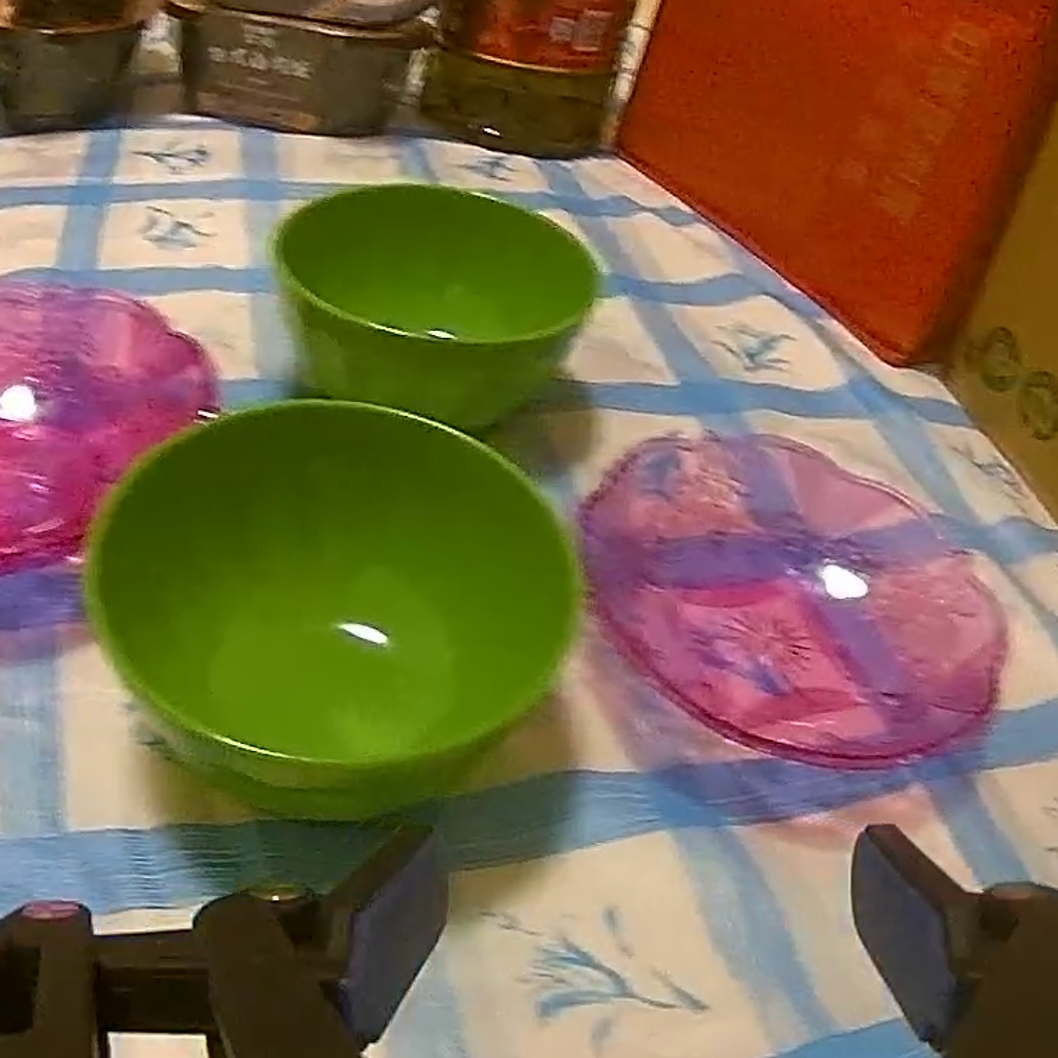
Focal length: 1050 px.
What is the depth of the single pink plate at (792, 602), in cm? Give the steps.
Physical size ≈ 18.0 cm
Opposite edges: (583, 499), (994, 708)
Size in pixels = √((994 − 583)² + (708 − 499)²) = 461 px
Depth = focal length × physical size / size in pixels = 1050 × 18.0 / 461 = 41.0 cm
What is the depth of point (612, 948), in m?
0.312
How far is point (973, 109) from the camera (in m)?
0.548
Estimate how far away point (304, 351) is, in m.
0.423
